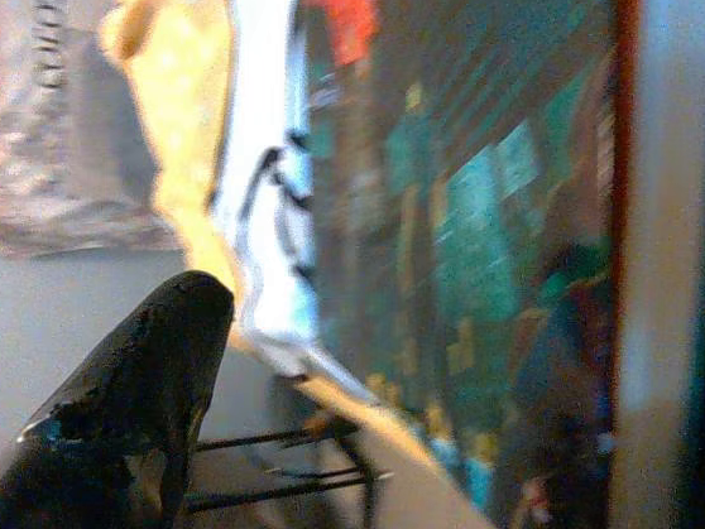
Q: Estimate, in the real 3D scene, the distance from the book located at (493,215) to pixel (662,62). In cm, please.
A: approx 3.5 centimeters
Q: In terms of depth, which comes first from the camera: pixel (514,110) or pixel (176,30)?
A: Pixel (514,110) is nearer.
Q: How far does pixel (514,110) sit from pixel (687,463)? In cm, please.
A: About 5.3 centimeters.
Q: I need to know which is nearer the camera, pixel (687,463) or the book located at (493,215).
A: Pretty sure it's pixel (687,463).
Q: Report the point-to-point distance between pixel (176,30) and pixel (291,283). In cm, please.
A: Straight line: 16.2 centimeters.
